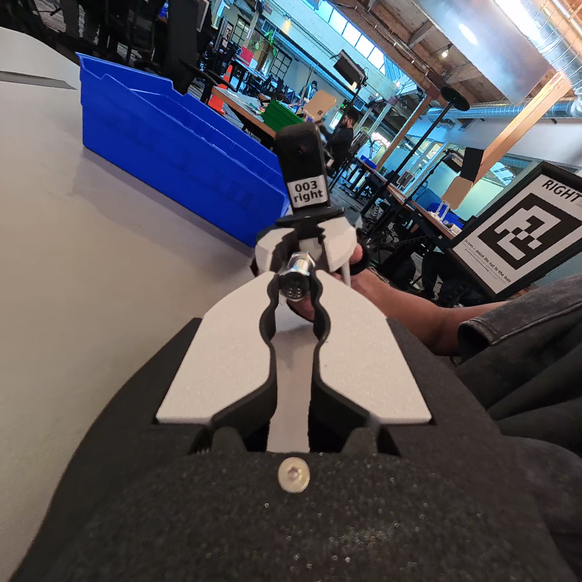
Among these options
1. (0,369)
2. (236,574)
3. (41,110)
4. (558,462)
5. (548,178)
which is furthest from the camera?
(548,178)

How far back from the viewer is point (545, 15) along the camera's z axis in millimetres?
2458

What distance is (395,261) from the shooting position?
3.15 meters

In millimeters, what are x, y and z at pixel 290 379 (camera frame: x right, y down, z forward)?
(0, 91, 267)

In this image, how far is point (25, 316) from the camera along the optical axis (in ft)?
0.60

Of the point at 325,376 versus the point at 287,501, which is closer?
the point at 287,501

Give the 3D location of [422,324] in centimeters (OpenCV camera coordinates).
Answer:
(21.1, 5.4, 41.0)

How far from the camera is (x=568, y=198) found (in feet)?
1.93

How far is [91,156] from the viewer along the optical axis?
361mm

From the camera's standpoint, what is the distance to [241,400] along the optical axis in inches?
2.61

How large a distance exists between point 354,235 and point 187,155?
0.27m

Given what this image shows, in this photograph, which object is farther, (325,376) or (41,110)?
(41,110)

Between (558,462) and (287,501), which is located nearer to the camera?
(287,501)

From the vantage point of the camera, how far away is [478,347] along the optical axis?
36.7 centimetres

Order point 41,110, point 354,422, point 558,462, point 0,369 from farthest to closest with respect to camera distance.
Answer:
1. point 41,110
2. point 558,462
3. point 0,369
4. point 354,422

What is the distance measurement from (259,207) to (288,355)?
0.21 m

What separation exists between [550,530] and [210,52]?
5.71m

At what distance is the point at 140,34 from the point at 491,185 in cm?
572.5

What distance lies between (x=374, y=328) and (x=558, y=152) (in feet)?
19.50

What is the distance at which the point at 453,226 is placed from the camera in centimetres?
243.4

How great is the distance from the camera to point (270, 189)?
35.0 centimetres

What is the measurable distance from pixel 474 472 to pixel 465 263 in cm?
83.9

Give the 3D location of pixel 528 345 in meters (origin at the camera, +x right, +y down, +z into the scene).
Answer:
(0.292, 0.066, 0.311)
